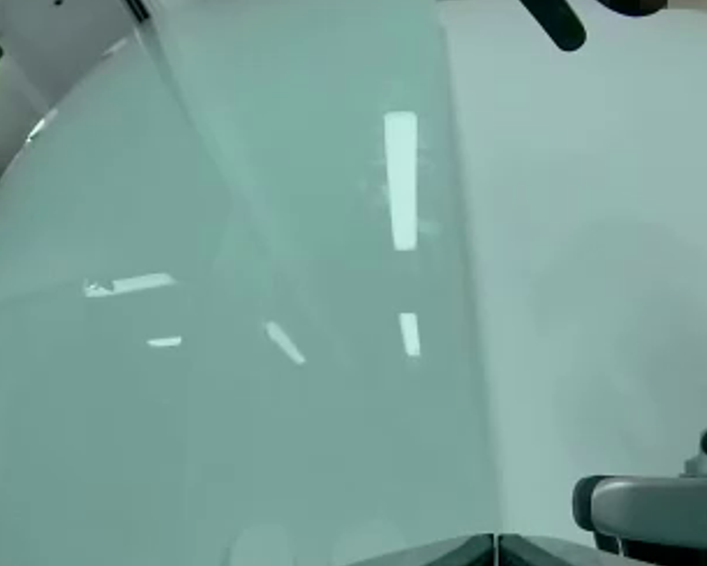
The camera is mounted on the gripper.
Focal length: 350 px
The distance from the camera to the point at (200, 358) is 585 millimeters.
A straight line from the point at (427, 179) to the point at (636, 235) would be 341 millimeters long.
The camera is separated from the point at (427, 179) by 588 millimeters.
